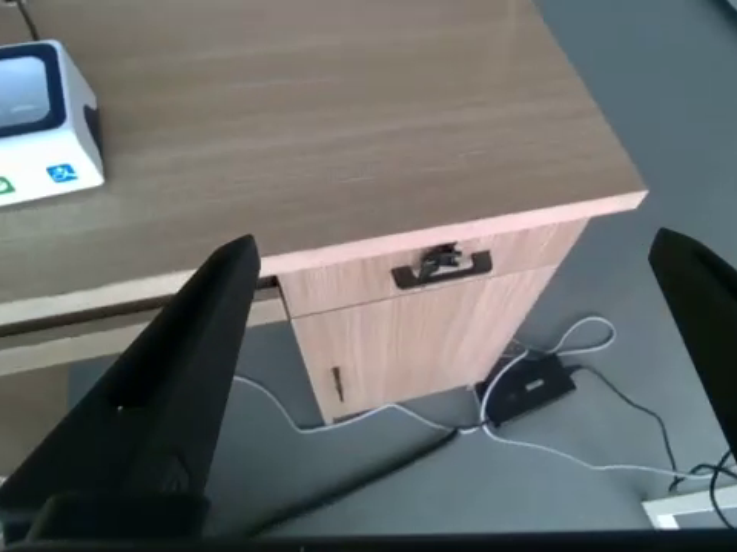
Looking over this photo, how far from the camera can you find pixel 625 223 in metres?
1.400

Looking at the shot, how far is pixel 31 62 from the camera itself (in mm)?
426

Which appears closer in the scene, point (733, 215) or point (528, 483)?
point (528, 483)

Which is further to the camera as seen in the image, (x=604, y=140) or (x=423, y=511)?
(x=423, y=511)

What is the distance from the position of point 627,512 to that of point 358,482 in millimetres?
602

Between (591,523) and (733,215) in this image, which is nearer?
(591,523)

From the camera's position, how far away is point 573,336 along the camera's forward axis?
1235 mm

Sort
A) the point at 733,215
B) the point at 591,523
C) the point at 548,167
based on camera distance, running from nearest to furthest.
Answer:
the point at 548,167 < the point at 591,523 < the point at 733,215

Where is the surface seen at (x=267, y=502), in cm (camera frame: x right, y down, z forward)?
(-21.0, 47.7, 107.2)

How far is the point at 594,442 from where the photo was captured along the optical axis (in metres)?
1.125

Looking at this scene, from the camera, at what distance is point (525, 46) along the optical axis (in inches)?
22.67

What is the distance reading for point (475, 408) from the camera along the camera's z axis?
113.6 centimetres

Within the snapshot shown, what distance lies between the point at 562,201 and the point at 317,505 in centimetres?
86.6

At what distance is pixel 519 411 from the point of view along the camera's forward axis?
1132 mm

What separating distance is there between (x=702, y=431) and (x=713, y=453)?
52 millimetres

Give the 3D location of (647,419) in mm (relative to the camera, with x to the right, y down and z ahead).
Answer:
(672, 347, 1151)

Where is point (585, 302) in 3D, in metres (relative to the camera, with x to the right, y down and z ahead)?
(0.576, 0.071, 1.283)

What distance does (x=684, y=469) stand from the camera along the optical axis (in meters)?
1.105

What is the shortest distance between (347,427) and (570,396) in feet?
1.758

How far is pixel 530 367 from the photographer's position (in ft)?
3.848

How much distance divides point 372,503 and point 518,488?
0.322 meters

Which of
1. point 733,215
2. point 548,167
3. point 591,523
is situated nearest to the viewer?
point 548,167

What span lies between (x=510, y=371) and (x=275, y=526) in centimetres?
61.2
